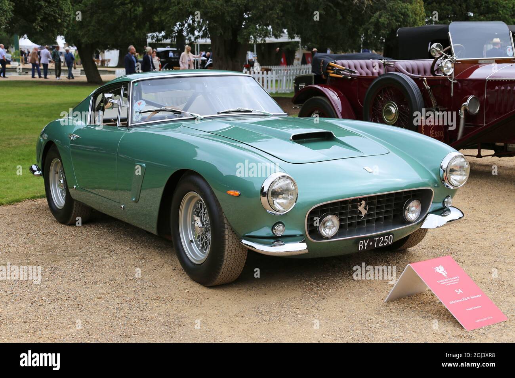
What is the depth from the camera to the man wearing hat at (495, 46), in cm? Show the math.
Edge pixels: (485, 52), (505, 52)
Actual span across the line of sight ≈ 29.3 cm
Apparent span = 505 - 485 = 20 px
Focal length ≈ 590 px
Distance from the camera = focal length · actual span / apparent span = 590 · 29.3 / 20 = 864.4 cm
